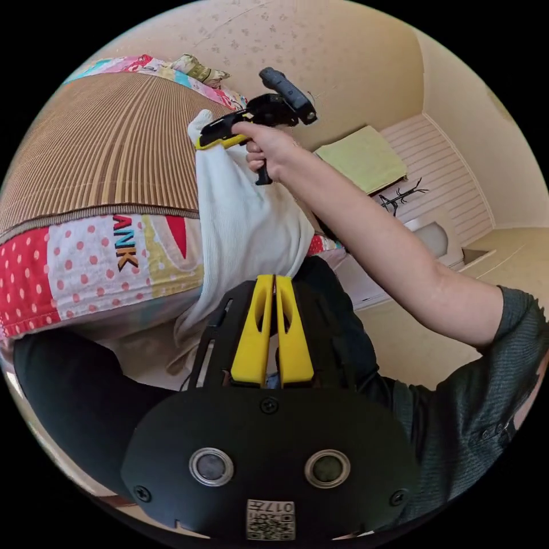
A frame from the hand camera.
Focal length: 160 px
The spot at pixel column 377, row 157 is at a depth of 1.64m.
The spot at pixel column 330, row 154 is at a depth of 1.85m.
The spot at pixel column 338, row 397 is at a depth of 0.05m.
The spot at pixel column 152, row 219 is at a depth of 0.18m.
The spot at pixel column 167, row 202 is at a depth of 0.20m.
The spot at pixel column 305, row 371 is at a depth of 0.06m.
